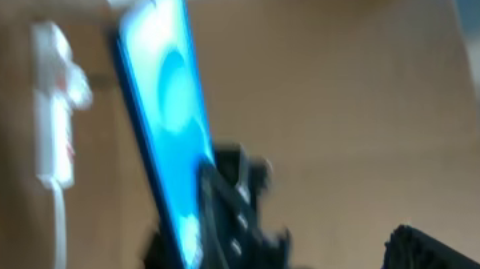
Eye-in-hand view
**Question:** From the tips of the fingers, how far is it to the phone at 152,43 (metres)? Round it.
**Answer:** The phone at 152,43 is 0.11 m away.

